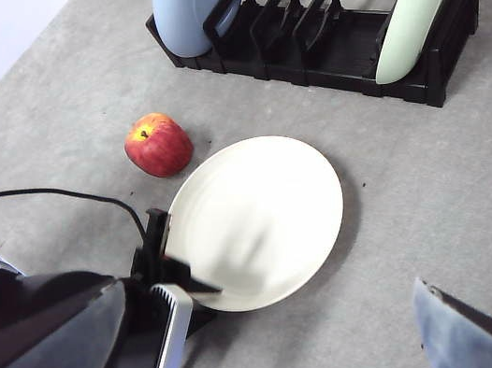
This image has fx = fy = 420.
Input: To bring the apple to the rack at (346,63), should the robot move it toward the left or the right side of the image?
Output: right
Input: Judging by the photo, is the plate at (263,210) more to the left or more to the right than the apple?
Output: right
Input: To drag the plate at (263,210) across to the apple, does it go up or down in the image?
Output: up
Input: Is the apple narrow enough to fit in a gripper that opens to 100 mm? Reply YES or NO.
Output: YES
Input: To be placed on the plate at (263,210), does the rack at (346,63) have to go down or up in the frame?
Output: down
